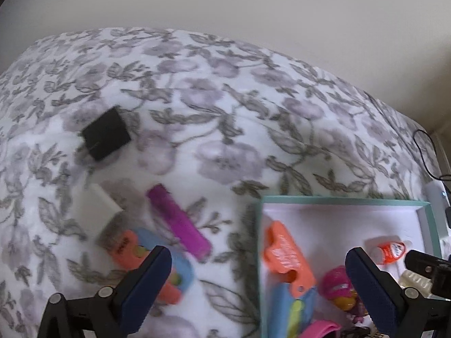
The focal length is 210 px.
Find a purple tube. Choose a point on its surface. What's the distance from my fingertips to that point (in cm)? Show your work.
Where the fingertips would meet: at (256, 240), depth: about 13.1 cm
Purple tube: at (178, 221), depth: about 17.4 cm
Ahead = object depth - fingertip depth = 17.4 - 13.1 = 4.3 cm
Right of the fingertips: about -6.8 cm
Down from the fingertips: about -0.3 cm
Distance = sqrt(ahead^2 + right^2 + down^2) = sqrt(4.3^2 + (-6.8)^2 + (-0.3)^2) = 8.1 cm
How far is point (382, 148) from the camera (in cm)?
31.4
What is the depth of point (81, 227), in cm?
13.1
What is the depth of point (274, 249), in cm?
17.2
